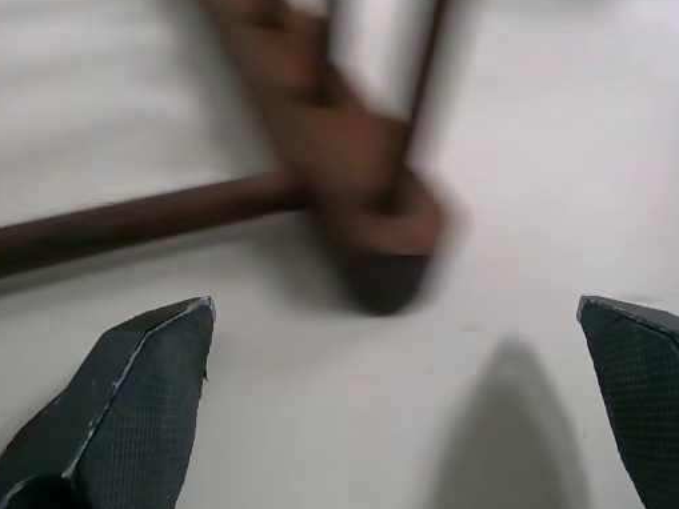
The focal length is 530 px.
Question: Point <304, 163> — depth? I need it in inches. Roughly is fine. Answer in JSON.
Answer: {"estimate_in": 5}

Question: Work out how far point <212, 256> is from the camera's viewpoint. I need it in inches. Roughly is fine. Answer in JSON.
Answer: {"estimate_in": 5}

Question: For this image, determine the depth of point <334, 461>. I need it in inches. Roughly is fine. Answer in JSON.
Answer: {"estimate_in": 4}

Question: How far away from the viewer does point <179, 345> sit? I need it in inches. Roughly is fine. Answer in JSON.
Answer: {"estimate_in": 3}

